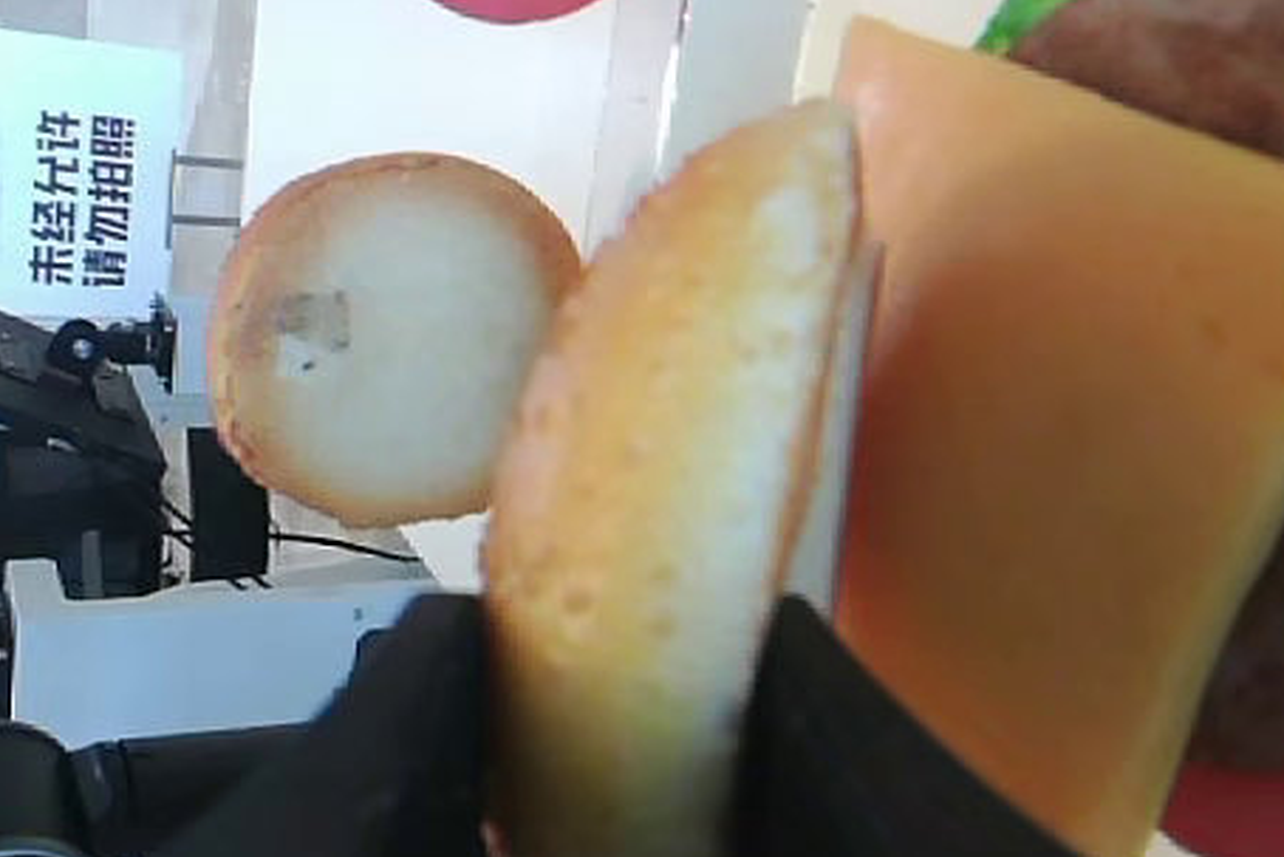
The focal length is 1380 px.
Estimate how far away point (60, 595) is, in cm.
86.7
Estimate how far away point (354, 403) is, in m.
0.328
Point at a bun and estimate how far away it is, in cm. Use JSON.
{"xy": [391, 289], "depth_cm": 32.6}
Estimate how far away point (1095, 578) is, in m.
0.146
